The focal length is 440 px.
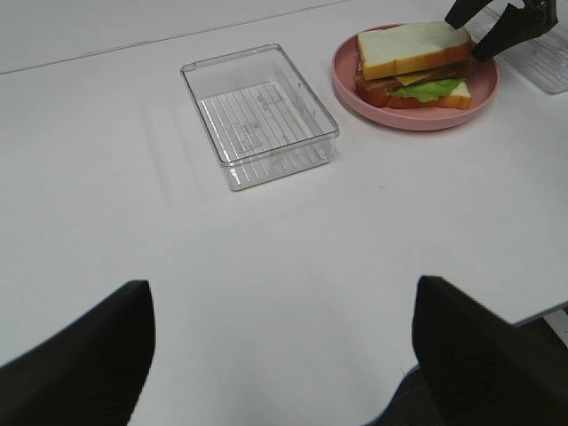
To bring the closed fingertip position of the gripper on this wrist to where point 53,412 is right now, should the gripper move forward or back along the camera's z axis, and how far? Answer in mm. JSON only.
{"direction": "back", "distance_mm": 51}

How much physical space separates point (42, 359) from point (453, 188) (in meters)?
0.45

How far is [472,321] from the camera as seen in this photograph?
0.09 m

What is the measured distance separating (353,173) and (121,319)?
0.41 metres

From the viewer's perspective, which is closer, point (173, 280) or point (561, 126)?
point (173, 280)

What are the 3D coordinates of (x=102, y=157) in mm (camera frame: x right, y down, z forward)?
(-210, -42, 514)

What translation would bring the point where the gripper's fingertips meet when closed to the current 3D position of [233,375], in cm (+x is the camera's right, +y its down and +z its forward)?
(-3.8, 11.2, 22.7)

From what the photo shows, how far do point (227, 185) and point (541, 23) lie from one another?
37.0cm

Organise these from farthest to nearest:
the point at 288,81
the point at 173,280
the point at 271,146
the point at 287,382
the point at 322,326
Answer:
the point at 288,81 > the point at 271,146 > the point at 173,280 > the point at 322,326 > the point at 287,382

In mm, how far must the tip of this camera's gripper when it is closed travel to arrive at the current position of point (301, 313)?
270

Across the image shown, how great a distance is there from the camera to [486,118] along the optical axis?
54.1 cm

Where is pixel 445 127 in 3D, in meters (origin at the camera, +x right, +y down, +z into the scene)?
(0.191, -0.078, 0.517)

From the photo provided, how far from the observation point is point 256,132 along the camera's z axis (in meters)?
0.54

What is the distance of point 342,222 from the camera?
44.4 cm

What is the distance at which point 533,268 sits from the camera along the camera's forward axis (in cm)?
40.4

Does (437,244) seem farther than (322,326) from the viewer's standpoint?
Yes

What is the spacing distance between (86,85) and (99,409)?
0.60 meters

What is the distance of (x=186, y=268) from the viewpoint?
1.355 ft

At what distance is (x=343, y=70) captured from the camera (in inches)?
23.54

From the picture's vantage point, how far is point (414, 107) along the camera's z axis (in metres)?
0.55

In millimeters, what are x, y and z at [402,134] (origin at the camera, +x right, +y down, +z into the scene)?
(144, -71, 527)

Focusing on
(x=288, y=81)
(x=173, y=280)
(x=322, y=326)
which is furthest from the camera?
(x=288, y=81)

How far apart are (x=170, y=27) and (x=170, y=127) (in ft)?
0.81

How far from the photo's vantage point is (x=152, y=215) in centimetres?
45.6

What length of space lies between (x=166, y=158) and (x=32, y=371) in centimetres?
45.1

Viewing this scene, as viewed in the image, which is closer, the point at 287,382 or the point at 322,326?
the point at 287,382

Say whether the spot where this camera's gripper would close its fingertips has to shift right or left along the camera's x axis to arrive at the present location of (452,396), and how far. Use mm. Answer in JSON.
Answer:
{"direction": "right", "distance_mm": 38}
